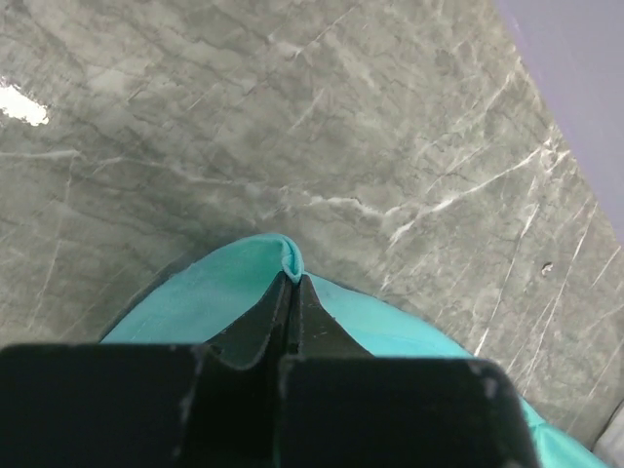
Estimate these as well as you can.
What's the distance to the surface at (530,69) from the camera position?
a. 266 mm b. 519 mm
Answer: a.
Of the surface at (559,329) and the surface at (117,29), which lies nearer to the camera?
a. the surface at (559,329) b. the surface at (117,29)
Answer: b.
Depth ordering question: the surface at (495,233) in front of the surface at (62,189) relative to the camera?
a. No b. Yes
Answer: a.
